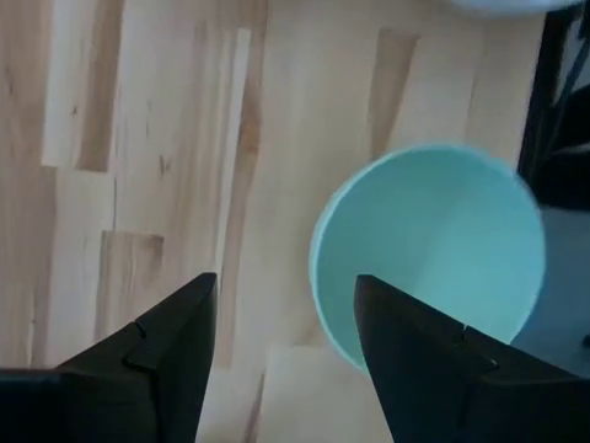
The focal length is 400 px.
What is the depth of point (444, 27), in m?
0.304
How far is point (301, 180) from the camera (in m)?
0.303
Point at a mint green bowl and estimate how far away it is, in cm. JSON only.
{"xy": [430, 220], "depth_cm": 30.2}
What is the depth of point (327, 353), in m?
0.324
